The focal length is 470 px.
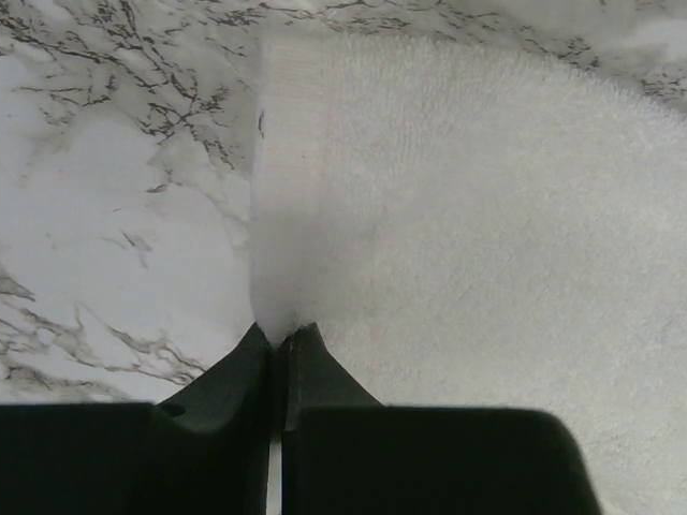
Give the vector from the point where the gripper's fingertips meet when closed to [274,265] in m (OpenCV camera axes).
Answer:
(-0.008, -0.017, 0.031)

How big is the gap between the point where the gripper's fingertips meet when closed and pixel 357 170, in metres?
0.057

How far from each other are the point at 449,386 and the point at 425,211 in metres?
0.070

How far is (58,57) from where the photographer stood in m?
0.166

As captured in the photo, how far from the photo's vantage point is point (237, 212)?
0.182m

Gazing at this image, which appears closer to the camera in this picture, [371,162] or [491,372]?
[371,162]

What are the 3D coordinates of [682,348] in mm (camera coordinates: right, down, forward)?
(121, 33, 175)

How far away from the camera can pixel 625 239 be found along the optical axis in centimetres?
16.4

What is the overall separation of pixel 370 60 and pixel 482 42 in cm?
3.5

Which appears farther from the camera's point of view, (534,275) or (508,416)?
(534,275)

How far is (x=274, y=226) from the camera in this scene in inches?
6.91

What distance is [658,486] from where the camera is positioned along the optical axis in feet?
0.637

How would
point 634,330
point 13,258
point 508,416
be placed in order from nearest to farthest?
point 508,416, point 634,330, point 13,258

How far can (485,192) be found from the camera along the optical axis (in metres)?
0.161

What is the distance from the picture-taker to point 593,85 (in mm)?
150

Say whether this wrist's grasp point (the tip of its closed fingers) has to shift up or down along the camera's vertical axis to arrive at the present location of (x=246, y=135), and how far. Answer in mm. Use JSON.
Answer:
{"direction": "up", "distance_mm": 65}

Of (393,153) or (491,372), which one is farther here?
(491,372)

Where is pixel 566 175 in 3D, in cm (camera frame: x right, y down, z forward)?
(7.2, -2.7, 15.8)

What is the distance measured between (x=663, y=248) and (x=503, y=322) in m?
0.057

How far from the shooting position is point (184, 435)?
4.0 cm

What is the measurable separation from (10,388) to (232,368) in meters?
0.216

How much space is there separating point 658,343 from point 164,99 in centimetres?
20.1

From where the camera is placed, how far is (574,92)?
0.150 m

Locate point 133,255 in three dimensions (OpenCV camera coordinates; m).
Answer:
(-0.091, -0.001, 0.195)

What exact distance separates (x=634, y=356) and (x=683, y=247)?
0.140 ft

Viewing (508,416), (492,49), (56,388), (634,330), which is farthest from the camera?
(56,388)

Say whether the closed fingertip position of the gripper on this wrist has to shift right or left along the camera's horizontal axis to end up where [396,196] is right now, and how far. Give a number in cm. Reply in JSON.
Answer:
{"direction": "right", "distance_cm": 3.7}
